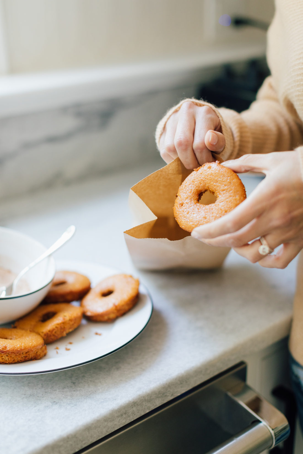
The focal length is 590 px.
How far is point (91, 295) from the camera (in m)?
0.723
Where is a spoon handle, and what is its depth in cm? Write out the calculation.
Pixel: (46, 253)
Opposite edges: (11, 291), (75, 227)
Apparent span = √((75 - 11)² + (291 - 227)²) = 91 px
Actual span ≈ 10.9 cm
Distance from the camera = focal length · actual span / apparent span = 590 · 10.9 / 91 = 70.7 cm
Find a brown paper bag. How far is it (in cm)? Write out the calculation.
Pixel: (164, 227)
Opposite edges: (146, 176), (182, 267)
Apparent span = √((182 - 146)² + (267 - 176)²) = 98 px
Actual span ≈ 11.7 cm
Distance from the camera = focal length · actual span / apparent span = 590 · 11.7 / 98 = 70.4 cm
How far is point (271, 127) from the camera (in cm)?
81.4
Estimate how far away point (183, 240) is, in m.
0.675
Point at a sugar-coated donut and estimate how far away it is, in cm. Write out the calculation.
Pixel: (212, 185)
Opposite edges: (175, 218), (236, 174)
Apparent span = √((236 - 175)² + (218 - 174)²) = 75 px
Actual span ≈ 7.9 cm
Distance from the camera = focal length · actual span / apparent span = 590 · 7.9 / 75 = 62.1 cm
